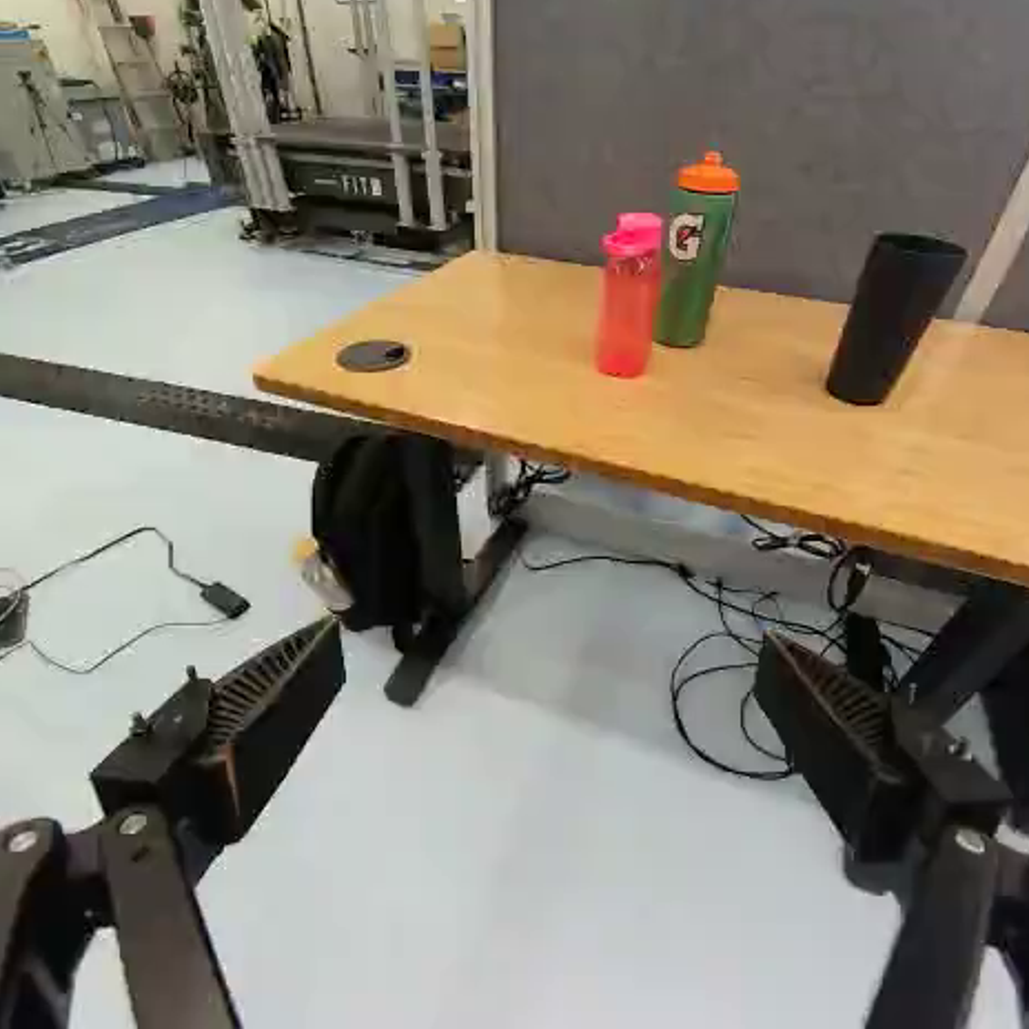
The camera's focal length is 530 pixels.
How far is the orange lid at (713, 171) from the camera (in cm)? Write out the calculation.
True span ≈ 6.2 cm
Opposite edges: (679, 171), (735, 171)
Apparent span = 735 − 679 = 56 px
Depth = focal length × true span / apparent span = 530 × 6.2 / 56 = 58.7 cm
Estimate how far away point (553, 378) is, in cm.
65.4
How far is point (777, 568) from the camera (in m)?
1.256
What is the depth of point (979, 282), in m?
0.824
